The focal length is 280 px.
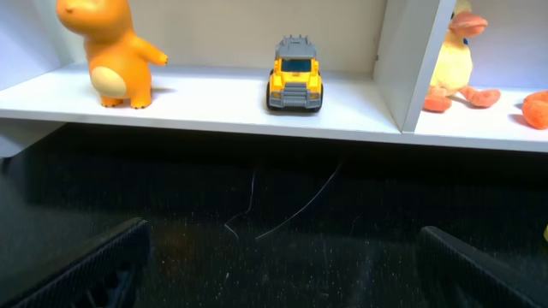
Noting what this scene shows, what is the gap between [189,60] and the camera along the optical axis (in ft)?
1.548

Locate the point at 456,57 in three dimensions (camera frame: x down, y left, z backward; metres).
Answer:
(-0.113, -0.220, -0.320)

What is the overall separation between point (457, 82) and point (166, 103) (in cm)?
35.4

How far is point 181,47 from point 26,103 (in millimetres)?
229

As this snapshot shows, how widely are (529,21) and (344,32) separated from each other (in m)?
0.229

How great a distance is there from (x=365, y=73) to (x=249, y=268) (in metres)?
0.342

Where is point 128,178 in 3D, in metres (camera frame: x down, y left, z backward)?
(0.032, 0.186, -0.369)

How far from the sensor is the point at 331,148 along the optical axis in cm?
42.5

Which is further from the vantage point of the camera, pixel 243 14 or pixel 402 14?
pixel 243 14

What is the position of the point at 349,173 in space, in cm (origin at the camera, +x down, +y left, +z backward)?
(2.5, -11.1, -37.6)

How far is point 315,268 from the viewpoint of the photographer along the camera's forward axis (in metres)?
0.257

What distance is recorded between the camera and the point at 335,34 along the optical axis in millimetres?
414

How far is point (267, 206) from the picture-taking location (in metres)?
0.324

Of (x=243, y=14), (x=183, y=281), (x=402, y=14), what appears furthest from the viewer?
(x=243, y=14)

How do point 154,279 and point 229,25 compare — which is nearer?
point 154,279

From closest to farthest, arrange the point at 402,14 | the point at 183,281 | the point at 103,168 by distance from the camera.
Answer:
the point at 183,281 < the point at 402,14 < the point at 103,168

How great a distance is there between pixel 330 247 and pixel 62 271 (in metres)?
0.247

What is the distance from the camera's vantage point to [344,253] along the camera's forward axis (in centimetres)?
27.0

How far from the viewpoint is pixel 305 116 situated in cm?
31.4

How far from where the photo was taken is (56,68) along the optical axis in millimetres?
471

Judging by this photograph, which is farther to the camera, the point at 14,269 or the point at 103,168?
the point at 103,168

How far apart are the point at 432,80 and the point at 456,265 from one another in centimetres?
32.0

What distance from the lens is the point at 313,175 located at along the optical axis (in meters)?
0.371
